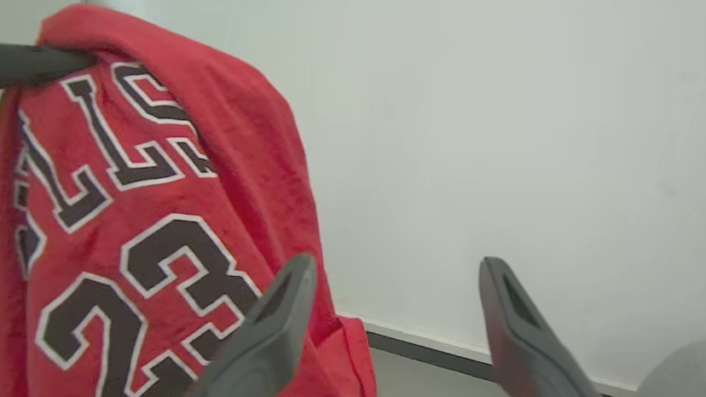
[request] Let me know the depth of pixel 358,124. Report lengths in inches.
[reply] 31.1 inches.
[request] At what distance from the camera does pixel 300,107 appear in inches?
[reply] 32.9 inches.
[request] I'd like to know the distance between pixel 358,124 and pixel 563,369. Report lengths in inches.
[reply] 29.2 inches.
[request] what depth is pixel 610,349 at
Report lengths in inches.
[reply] 26.7 inches.
